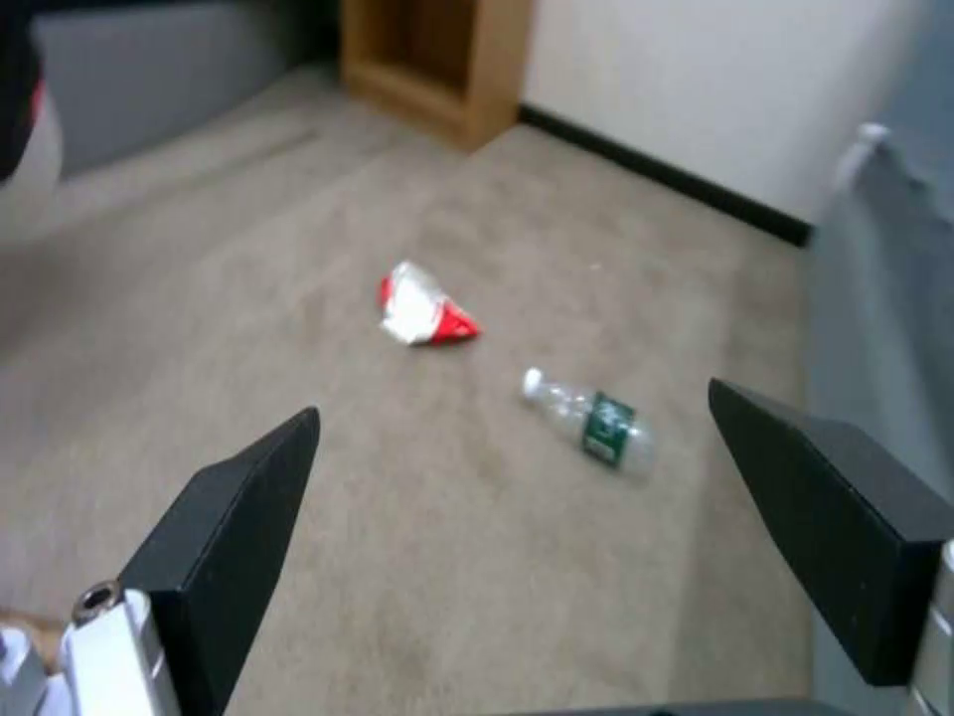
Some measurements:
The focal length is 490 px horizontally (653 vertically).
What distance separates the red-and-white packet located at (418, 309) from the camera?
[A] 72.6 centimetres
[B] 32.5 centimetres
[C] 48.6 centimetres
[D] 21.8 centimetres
A
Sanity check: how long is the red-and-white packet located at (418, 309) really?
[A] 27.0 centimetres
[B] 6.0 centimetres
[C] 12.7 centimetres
C
